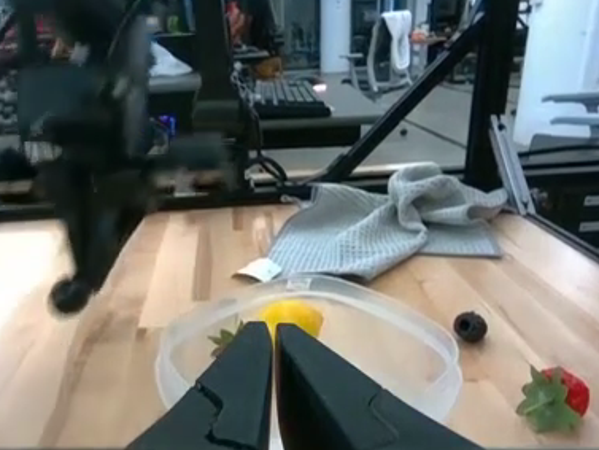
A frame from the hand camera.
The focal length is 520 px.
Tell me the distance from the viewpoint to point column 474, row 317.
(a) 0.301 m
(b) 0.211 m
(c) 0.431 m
(c)

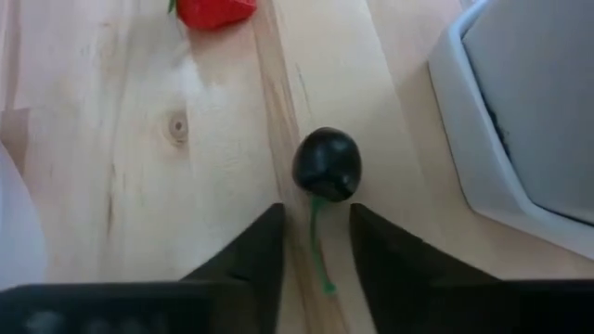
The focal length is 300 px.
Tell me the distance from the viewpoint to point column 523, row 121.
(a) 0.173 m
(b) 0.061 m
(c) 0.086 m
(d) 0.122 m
(c)

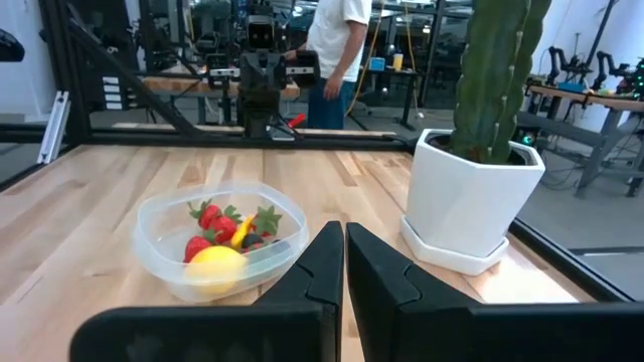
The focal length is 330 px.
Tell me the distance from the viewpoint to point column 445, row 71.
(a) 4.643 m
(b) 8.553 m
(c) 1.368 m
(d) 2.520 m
(a)

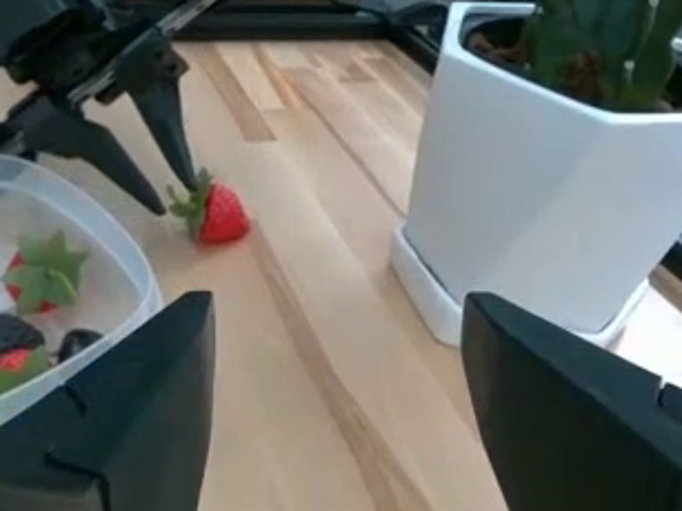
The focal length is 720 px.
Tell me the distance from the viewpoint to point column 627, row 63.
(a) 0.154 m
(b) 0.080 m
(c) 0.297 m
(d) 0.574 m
(c)

